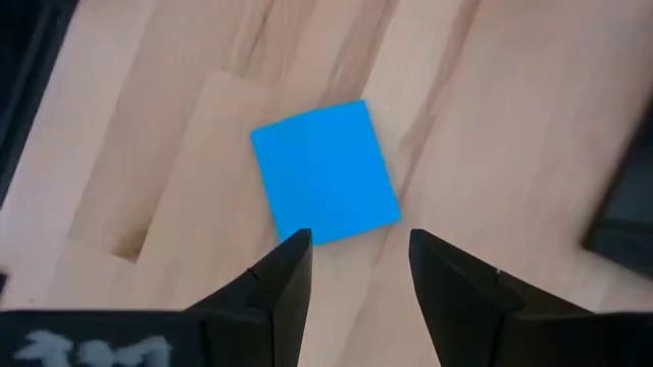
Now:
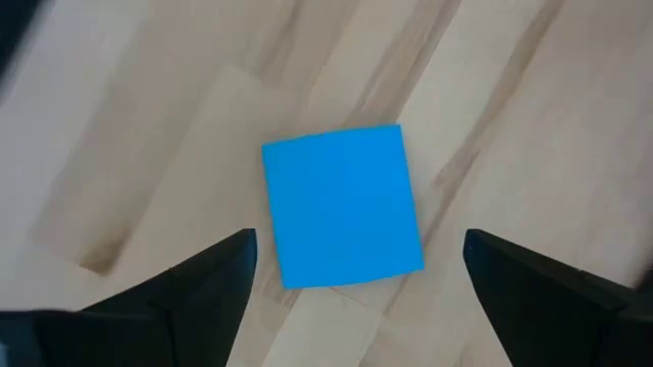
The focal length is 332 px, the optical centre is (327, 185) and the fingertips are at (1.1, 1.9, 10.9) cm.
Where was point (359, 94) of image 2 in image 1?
[327, 78]
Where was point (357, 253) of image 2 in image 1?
[341, 211]
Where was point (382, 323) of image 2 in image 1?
[373, 274]
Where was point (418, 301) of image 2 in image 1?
[401, 249]
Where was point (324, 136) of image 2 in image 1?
[302, 116]
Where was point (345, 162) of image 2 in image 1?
[321, 136]
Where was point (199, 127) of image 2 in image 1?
[196, 125]
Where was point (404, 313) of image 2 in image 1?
[390, 262]
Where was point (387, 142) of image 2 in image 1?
[356, 117]
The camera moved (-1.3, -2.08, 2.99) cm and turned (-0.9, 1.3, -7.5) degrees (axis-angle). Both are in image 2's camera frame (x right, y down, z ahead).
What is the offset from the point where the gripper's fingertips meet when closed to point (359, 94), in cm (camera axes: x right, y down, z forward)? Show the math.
Match in image 1: (327, 78)
Lens distortion: small
With the camera's turn undone = (327, 78) rotated by (0.9, -1.3, 7.5) degrees = (334, 73)
Parallax in x = 334 - 359 = -25 px
Pixels from centre = 334 - 327 = 7 px
Depth = (focal length · move right - pixels from centre · move ahead) / parallax = (332 · (-1.3) - 7 · 2.99) / (-25) = (-431.6 - 20.93) / (-25) = -452.53 / (-25) = 18.1 cm
Right of the camera = (x - centre x) · depth / focal length = (359 - 327) · 18.1 / 332 = 1.7 cm
Down from the camera = (y - centre y) · depth / focal length = (94 - 185) · 18.1 / 332 = -5.0 cm
Offset = (right, down, depth) - fingertips = (1.7, -5.0, 18.1) - (1.1, 1.9, 10.9) = (0.6, -6.9, 7.2) cm
Between the fingers? no
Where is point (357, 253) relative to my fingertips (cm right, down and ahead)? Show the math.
Match in image 1: (341, 211)
Lens distortion: small
With the camera's turn undone = (341, 211) rotated by (0.9, -1.3, 7.5) degrees = (330, 207)
Parallax in y = 207 - 253 = -46 px
Pixels from centre = 207 - 185 = 22 px
Depth = (focal length · move down - pixels from centre · move ahead) / parallax = (332 · (-2.08) - 22 · 2.99) / (-46) = (-690.56 - 65.78) / (-46) = -756.34 / (-46) = 16.4 cm
Right of the camera = (x - centre x) · depth / focal length = (357 - 327) · 16.4 / 332 = 1.5 cm
Down from the camera = (y - centre y) · depth / focal length = (253 - 185) · 16.4 / 332 = 3.4 cm
Offset = (right, down, depth) - fingertips = (1.5, 3.4, 16.4) - (1.1, 1.9, 10.9) = (0.4, 1.5, 5.5) cm
Between the fingers? no
